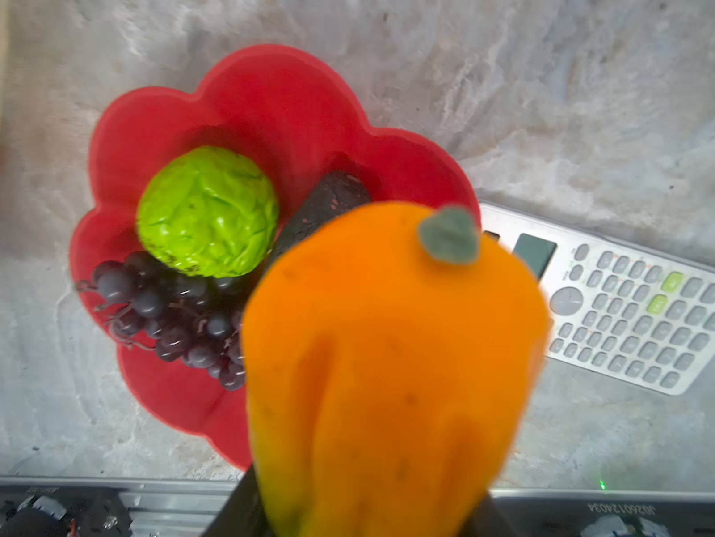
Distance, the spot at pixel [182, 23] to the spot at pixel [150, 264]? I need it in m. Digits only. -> 0.14
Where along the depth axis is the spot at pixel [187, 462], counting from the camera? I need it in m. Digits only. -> 0.31
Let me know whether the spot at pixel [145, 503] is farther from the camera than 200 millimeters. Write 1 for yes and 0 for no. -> 1
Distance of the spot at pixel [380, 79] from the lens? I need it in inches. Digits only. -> 7
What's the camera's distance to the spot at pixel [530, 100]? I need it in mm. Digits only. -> 168
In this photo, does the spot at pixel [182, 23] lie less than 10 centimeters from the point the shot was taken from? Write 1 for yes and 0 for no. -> 0
